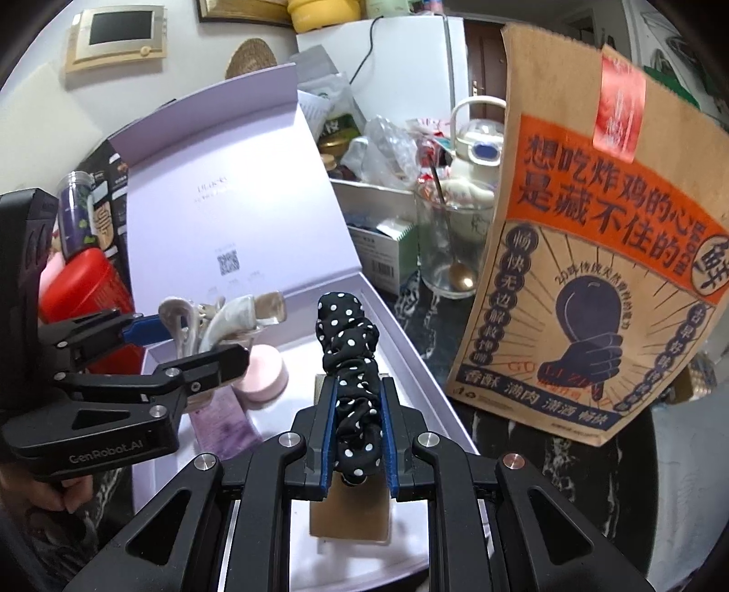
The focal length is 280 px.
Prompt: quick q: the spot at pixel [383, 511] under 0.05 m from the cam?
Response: No.

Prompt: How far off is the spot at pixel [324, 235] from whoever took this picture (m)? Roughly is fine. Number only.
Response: 0.24

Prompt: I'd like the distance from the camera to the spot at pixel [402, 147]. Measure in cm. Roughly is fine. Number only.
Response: 30

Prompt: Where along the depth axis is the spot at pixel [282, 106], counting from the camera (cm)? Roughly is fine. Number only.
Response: 25

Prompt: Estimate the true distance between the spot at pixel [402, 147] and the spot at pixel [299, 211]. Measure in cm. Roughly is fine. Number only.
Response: 17

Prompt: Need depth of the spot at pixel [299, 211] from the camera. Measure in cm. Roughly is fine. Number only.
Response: 24

